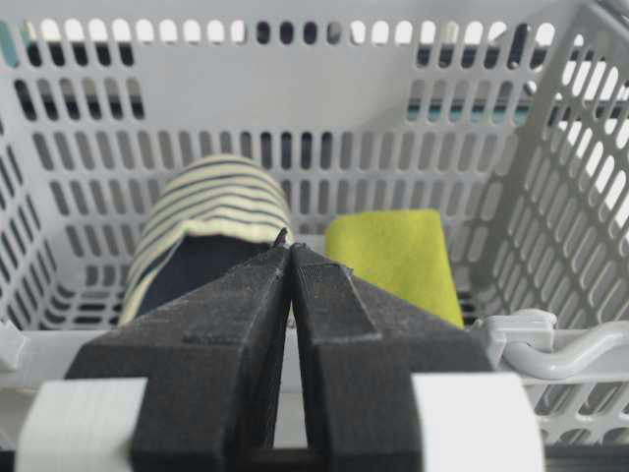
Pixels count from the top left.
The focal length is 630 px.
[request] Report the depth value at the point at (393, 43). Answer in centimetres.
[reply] About 42.7 centimetres from the camera.
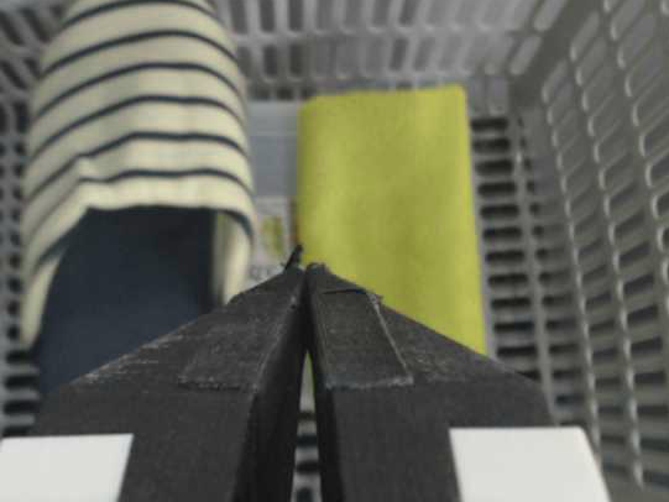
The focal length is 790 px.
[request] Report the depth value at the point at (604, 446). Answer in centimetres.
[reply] About 40.8 centimetres from the camera.
